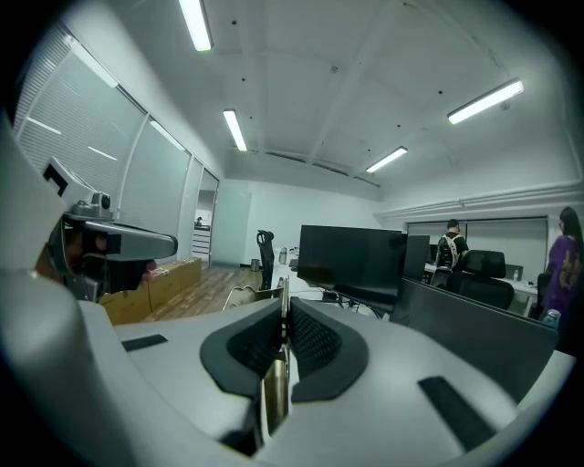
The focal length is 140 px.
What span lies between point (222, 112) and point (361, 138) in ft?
10.124

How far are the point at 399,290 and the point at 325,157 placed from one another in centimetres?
415.9

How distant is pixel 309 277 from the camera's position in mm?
842

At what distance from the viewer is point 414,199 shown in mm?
2962

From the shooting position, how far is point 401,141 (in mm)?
2257

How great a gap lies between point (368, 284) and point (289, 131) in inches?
139.64

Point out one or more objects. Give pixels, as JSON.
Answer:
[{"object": "clip", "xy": [273, 398]}]

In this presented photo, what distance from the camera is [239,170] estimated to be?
12.209ft

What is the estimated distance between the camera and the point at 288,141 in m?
3.294

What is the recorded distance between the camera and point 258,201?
3768 mm

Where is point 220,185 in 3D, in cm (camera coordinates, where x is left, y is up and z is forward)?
(199.7, 127.5, 348.8)

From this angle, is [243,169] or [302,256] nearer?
[302,256]

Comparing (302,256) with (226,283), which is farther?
(226,283)

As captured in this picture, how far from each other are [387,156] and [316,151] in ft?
5.939

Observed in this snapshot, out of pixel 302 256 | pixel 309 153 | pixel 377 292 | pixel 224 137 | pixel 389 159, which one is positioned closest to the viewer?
pixel 377 292

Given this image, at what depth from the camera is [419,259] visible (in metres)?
0.511

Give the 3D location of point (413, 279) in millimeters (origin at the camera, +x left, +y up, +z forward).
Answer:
(-584, -232, 511)

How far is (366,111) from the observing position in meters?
1.863
